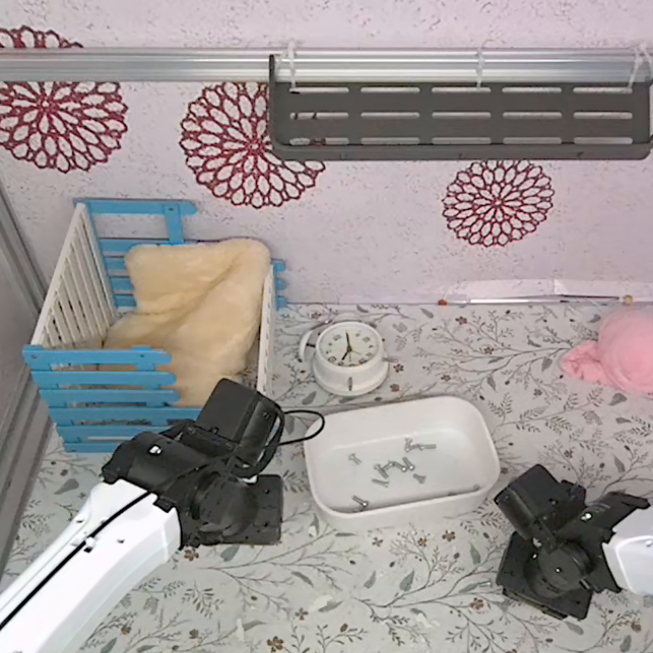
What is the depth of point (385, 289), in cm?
126.8
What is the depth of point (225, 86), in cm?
100.0
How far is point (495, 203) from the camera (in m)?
1.158
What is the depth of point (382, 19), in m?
0.933
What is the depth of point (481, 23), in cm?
93.4
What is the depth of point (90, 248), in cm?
109.3
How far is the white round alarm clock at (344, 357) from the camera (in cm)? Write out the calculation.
Edge pixels: (303, 357), (386, 357)
Physical span ≈ 12.4 cm
Apparent span = 386 - 303 = 83 px
Focal length ≈ 760 px
Depth = focal length · physical span / apparent span = 760 · 12.4 / 83 = 113.5 cm
